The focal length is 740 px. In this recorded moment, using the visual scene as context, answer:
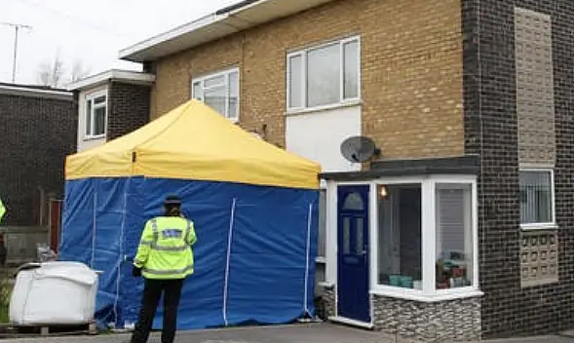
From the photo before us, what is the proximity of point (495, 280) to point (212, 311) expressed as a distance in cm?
410

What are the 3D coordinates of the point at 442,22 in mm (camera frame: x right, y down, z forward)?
(2316, -2213, 10790)

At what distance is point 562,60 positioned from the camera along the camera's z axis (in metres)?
11.8

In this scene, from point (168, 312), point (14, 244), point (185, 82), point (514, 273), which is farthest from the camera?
point (14, 244)

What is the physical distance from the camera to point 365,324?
1109cm

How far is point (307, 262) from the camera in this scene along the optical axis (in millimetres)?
11912

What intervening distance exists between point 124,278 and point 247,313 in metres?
1.89

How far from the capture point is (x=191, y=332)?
1046 cm

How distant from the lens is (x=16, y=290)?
31.7ft

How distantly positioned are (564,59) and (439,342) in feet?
17.1

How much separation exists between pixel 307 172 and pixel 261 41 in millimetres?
4062

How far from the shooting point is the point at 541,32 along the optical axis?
11.5 metres

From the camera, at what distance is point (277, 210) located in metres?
11.7

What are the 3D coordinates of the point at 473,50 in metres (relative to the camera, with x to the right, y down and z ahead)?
(2.66, -1.74, 10.35)

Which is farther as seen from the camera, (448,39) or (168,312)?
(448,39)

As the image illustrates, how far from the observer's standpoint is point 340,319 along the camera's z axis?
1159 centimetres

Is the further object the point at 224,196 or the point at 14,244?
the point at 14,244

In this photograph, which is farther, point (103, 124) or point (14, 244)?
point (14, 244)

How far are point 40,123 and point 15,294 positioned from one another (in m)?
17.8

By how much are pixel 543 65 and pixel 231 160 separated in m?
5.14

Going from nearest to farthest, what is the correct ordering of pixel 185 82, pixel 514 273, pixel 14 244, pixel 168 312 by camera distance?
1. pixel 168 312
2. pixel 514 273
3. pixel 185 82
4. pixel 14 244

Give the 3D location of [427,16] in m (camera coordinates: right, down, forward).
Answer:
(2.14, -2.37, 11.08)

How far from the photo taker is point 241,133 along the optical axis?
12271mm
